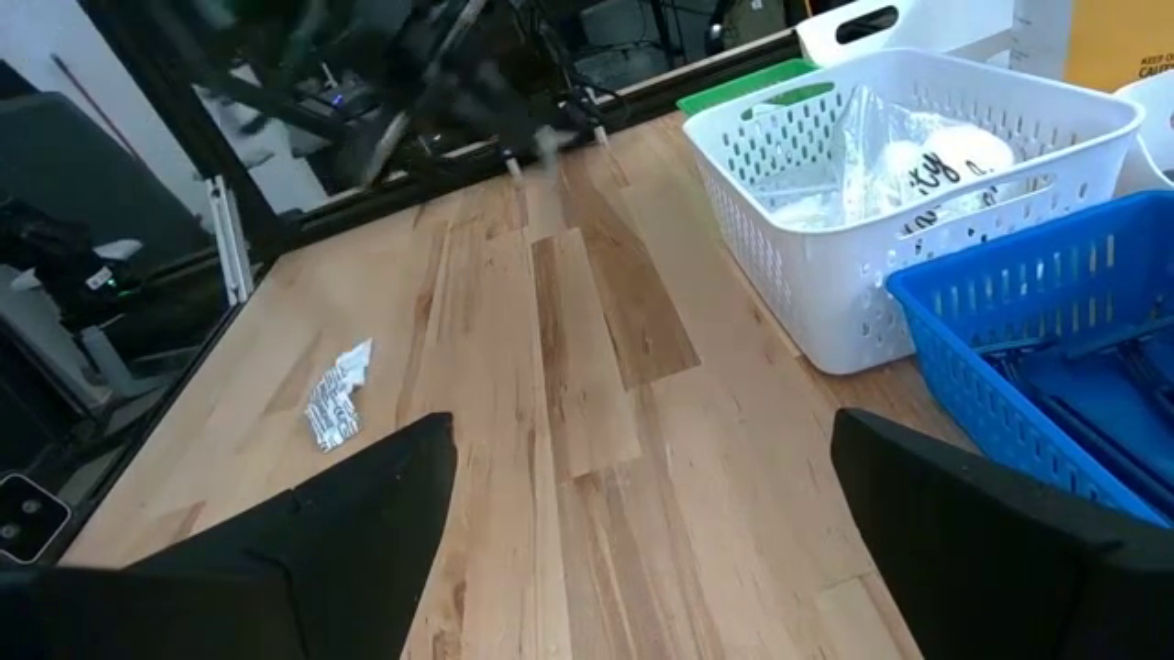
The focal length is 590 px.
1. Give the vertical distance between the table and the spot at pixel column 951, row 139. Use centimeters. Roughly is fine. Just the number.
9
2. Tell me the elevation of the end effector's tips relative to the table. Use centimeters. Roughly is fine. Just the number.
13
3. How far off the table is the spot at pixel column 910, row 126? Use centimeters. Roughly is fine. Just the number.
9
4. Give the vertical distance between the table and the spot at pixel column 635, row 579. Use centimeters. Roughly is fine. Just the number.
0
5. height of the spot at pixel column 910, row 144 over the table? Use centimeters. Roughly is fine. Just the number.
9
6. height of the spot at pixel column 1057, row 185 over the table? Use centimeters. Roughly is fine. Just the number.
7
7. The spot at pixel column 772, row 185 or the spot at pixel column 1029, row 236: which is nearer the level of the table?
spot at pixel column 772, row 185
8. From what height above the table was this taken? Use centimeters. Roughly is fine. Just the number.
21
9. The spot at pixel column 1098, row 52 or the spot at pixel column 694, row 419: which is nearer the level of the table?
spot at pixel column 694, row 419
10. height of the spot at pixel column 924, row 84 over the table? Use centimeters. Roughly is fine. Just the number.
7
